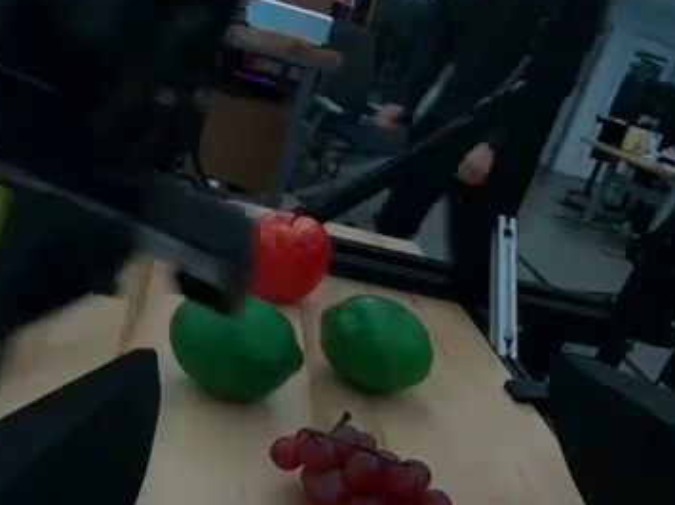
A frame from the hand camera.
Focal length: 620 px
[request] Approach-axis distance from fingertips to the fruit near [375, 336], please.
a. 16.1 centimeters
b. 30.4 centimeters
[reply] b.
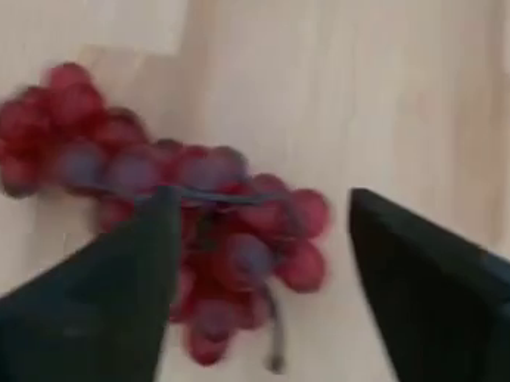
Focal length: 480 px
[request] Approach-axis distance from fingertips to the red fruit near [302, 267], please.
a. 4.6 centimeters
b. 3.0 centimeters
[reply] b.
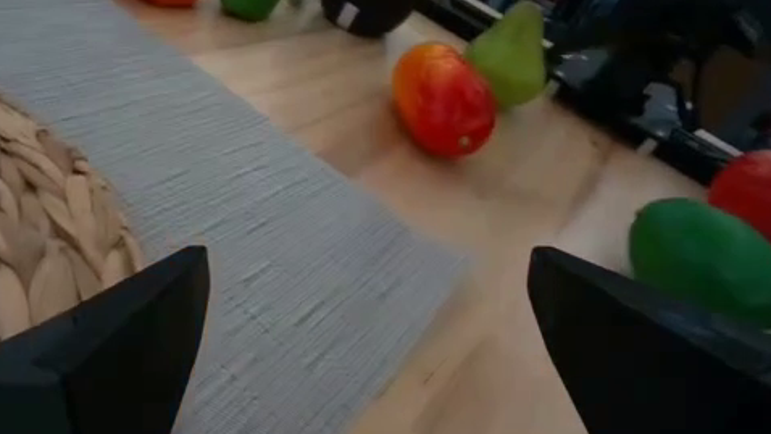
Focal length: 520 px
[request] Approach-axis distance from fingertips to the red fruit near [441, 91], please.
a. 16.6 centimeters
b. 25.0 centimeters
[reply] b.
